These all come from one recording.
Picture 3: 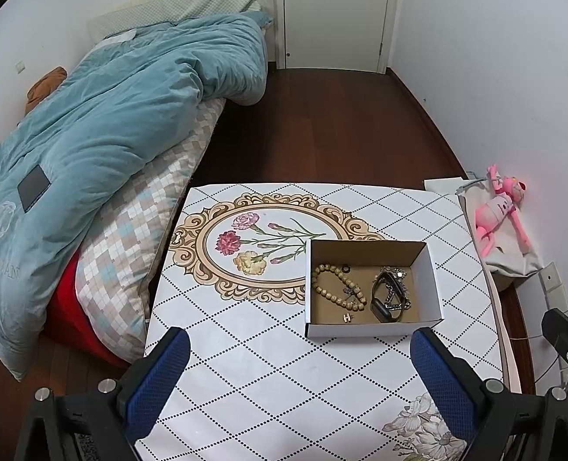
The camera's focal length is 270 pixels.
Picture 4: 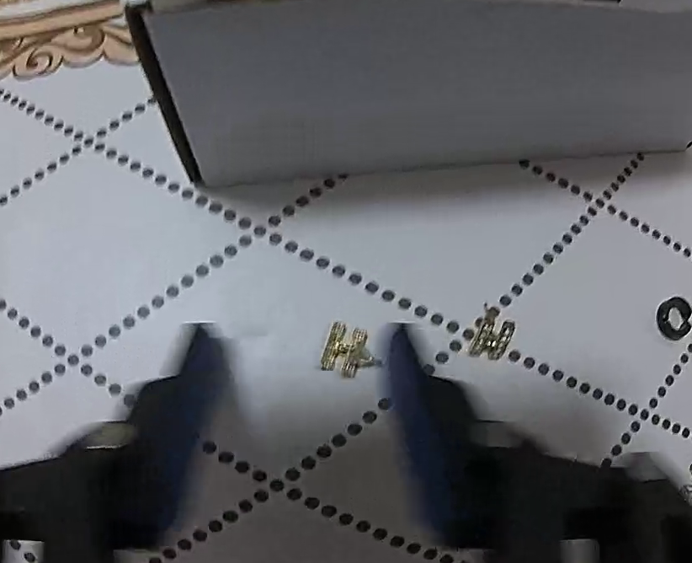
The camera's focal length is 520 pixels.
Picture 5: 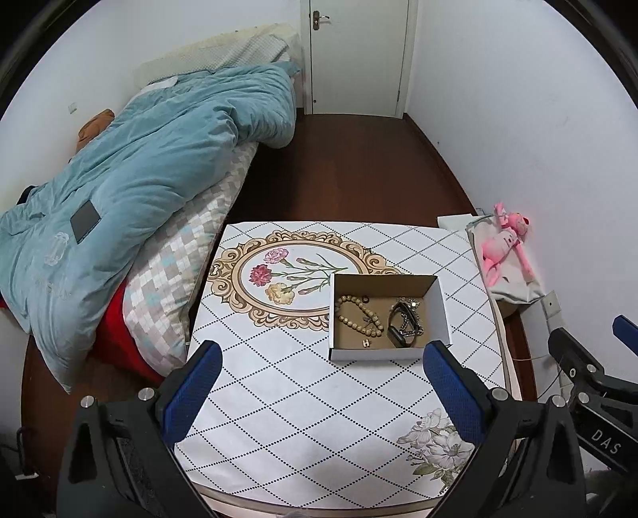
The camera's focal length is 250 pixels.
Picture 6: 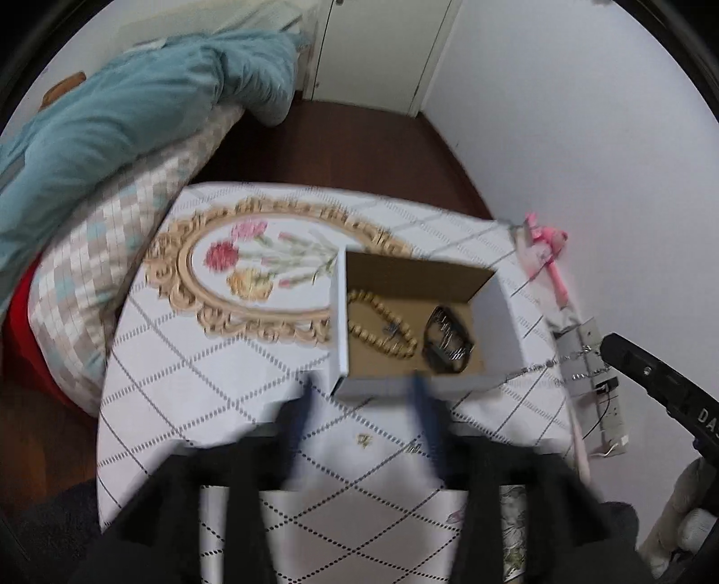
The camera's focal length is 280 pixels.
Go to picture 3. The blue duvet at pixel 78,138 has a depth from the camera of 39 cm.
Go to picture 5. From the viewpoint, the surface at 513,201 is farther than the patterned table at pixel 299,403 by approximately 43 cm.
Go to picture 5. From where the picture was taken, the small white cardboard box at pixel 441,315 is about 34 cm away.
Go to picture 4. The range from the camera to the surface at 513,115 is 12 cm.
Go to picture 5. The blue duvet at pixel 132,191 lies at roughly 37 cm from the camera.
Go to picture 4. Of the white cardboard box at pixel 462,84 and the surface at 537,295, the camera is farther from the surface at 537,295.
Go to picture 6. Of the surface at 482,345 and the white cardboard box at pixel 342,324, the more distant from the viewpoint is the surface at 482,345.
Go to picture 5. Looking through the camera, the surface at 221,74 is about 111 cm away.
